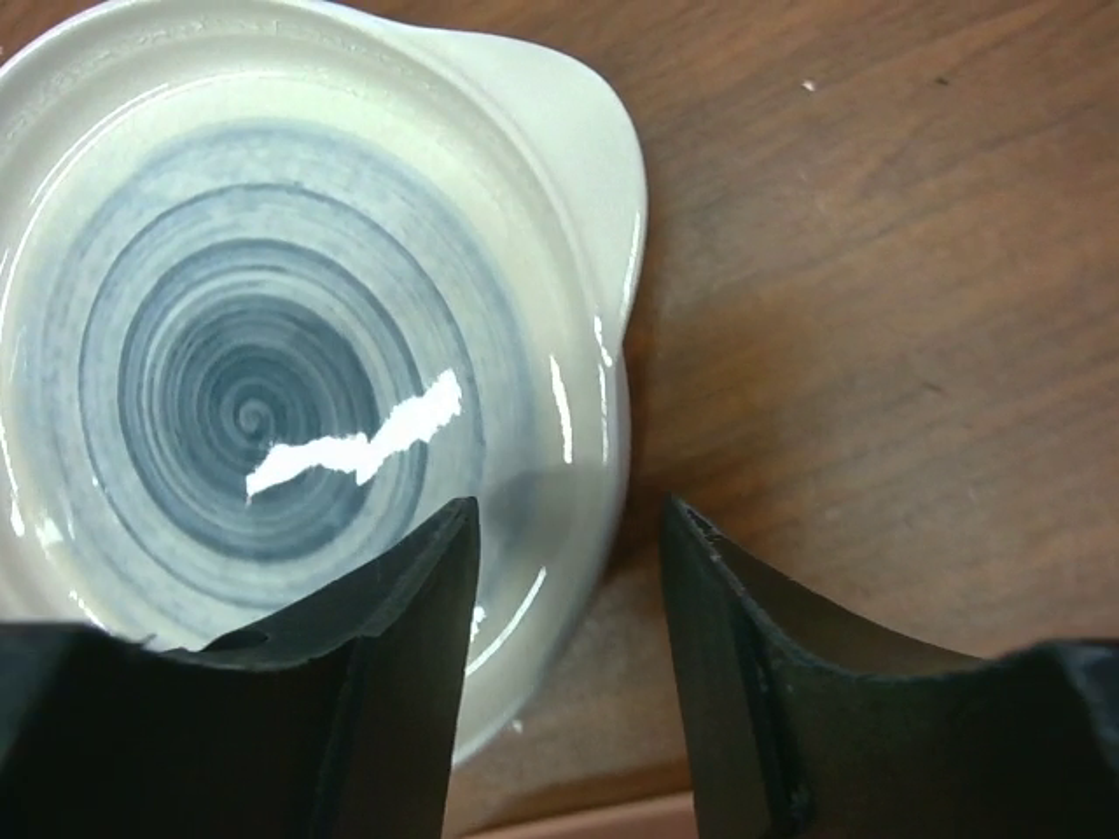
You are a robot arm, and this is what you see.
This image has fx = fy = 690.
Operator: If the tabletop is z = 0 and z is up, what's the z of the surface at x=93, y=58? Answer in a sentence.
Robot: Its height is 0.019 meters.
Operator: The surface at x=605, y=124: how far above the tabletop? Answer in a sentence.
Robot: It's 0.025 meters up.
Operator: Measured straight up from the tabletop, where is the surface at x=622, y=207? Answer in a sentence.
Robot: It's 0.023 meters up.
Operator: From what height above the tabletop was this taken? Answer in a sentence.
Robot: It's 0.157 meters up.
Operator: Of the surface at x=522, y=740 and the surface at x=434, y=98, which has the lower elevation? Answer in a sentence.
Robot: It's the surface at x=522, y=740.
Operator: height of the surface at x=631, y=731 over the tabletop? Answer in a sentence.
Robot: It's 0.000 meters up.
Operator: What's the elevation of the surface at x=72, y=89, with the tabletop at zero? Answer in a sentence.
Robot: Its height is 0.018 meters.
